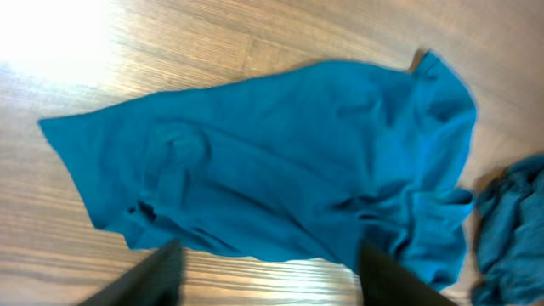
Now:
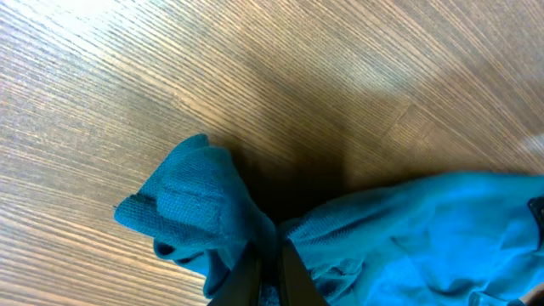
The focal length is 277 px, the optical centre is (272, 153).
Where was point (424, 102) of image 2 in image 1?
[262, 35]
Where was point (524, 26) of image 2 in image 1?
out of view
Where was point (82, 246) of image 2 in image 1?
[51, 204]
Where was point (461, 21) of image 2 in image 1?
out of view
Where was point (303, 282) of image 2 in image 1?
on the gripper
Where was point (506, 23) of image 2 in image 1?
out of view
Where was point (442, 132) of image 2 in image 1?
[290, 54]
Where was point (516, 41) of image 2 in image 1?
out of view
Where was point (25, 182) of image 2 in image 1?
out of view
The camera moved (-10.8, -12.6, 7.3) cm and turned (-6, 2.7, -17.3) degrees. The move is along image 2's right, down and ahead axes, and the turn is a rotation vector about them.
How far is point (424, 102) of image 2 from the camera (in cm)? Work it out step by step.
In image 1: (262, 35)
Lens distortion: small
Corrected for the turn = (262, 35) rotated by (6, -2.7, 17.3) degrees = (290, 0)
Disparity in x = 290 − 424 = -134 px
Pixels from centre = 290 − 272 = 18 px
Depth = (focal length × move right − pixels from centre × move ahead) ÷ disparity = (277 × (-10.8) − 18 × 7.3) ÷ (-134) = (-2991.6 − 131.4) ÷ (-134) = -3123 ÷ (-134) = 23.3 cm
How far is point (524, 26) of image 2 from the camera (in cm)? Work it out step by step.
In image 1: out of view, so can't triangulate
Depth by eye ≈ 22.1 cm
